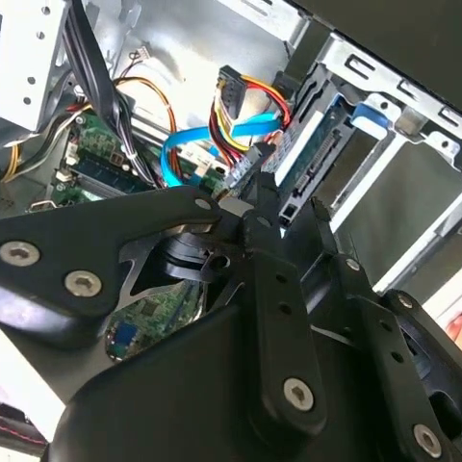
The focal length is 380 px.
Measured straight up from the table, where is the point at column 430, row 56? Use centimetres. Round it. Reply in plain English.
Measured up from the table, the point at column 430, row 56 is at 18 centimeters.
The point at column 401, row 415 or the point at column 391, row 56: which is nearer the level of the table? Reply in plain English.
Of the point at column 401, row 415 and the point at column 391, row 56, the point at column 391, row 56 is lower.
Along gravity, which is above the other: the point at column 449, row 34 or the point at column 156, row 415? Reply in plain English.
The one that's higher is the point at column 156, row 415.
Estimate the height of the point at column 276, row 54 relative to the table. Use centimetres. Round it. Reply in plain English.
Measured up from the table, the point at column 276, row 54 is at 0 centimeters.
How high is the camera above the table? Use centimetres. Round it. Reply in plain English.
The camera is 34 centimeters above the table.
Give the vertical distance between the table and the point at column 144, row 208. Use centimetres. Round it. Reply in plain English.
The point at column 144, row 208 is 25 centimeters above the table.
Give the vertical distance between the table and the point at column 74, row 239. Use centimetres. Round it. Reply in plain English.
Measured up from the table, the point at column 74, row 239 is at 27 centimeters.
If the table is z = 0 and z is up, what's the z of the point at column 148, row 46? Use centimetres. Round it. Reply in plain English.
Measured up from the table, the point at column 148, row 46 is at 0 centimeters.
